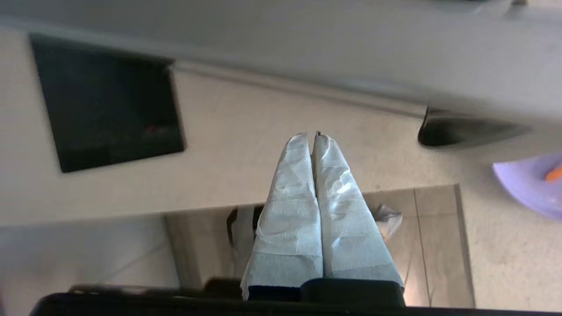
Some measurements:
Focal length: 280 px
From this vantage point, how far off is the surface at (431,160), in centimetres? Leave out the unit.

36.3

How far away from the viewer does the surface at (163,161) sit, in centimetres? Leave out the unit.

48.7

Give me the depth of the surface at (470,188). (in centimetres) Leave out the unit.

35.3

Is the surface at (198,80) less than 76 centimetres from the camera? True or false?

true

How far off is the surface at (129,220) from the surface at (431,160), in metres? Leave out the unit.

0.520

